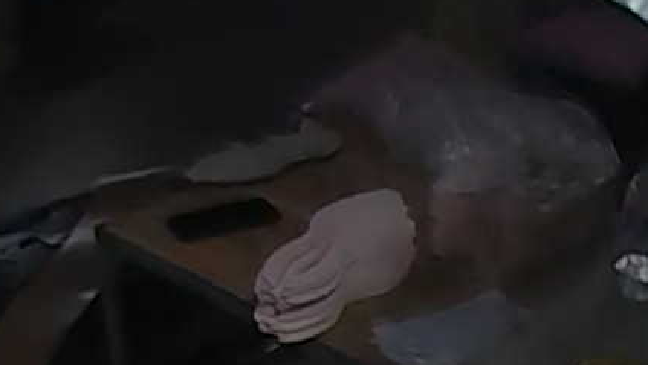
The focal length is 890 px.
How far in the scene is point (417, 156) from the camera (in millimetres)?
1397

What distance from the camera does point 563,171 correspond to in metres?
1.267

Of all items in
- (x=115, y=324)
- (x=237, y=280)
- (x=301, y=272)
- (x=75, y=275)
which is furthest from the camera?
(x=75, y=275)

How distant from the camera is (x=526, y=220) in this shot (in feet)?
4.040

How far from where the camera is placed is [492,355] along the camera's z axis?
108.8 centimetres

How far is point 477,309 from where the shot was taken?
3.740 feet

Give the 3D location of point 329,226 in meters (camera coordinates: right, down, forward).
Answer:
(0.008, 0.059, 1.191)

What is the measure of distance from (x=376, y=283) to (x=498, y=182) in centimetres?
23.0

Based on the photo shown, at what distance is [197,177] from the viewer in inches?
57.33

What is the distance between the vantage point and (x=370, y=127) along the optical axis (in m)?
1.560

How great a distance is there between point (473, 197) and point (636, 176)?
231 mm

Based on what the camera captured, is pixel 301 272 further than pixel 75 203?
No

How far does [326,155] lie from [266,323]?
513 millimetres

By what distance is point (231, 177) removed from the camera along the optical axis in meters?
1.480

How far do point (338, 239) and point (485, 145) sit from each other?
28.9 centimetres

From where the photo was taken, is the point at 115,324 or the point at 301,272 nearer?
the point at 301,272

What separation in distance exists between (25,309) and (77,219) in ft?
0.819

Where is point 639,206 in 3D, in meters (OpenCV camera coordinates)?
(0.417, 0.033, 1.142)

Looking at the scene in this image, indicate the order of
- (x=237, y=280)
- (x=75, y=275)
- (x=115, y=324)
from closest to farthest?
(x=237, y=280)
(x=115, y=324)
(x=75, y=275)

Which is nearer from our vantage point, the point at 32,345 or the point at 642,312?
the point at 642,312

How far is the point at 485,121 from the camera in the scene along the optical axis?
4.382ft

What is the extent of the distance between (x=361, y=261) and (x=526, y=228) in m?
0.258

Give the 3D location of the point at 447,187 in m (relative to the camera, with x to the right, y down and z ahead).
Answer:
(0.178, 0.007, 1.271)
